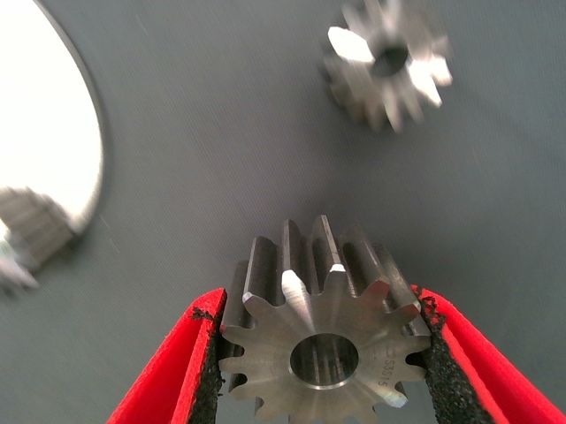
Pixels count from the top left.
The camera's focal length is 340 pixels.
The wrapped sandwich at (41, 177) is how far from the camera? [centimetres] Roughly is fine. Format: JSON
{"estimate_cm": null}
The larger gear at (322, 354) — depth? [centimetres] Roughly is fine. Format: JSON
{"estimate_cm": 8}
